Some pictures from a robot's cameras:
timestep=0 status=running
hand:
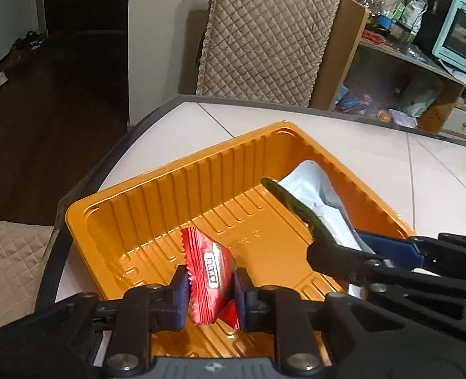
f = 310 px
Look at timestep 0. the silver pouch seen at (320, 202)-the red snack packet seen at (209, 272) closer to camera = the red snack packet
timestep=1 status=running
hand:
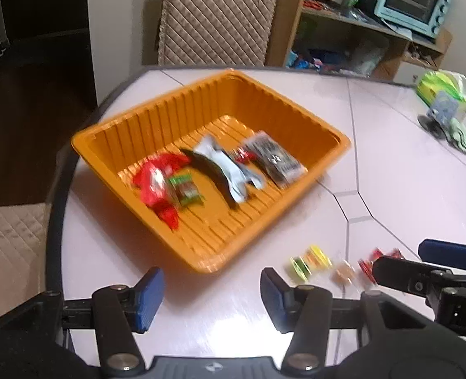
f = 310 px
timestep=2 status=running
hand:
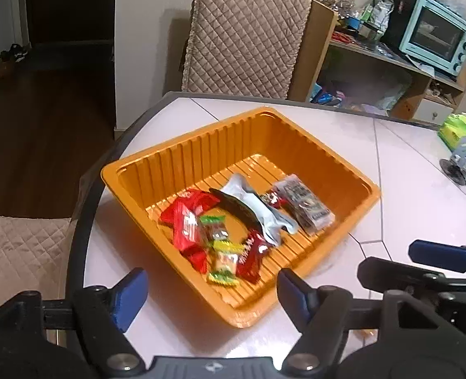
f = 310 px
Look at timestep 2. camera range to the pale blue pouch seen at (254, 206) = 0.363 metres
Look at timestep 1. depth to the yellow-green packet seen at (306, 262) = 0.312 metres
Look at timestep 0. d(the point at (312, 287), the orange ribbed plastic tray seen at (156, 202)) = 0.176 metres
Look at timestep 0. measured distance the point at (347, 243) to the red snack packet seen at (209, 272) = 0.085 metres
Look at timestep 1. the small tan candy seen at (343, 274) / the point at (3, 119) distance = 1.962 metres
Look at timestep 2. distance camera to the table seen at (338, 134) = 0.584 metres
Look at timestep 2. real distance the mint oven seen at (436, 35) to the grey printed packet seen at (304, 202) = 1.325 metres
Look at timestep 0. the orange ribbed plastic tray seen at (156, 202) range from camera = 0.280 metres
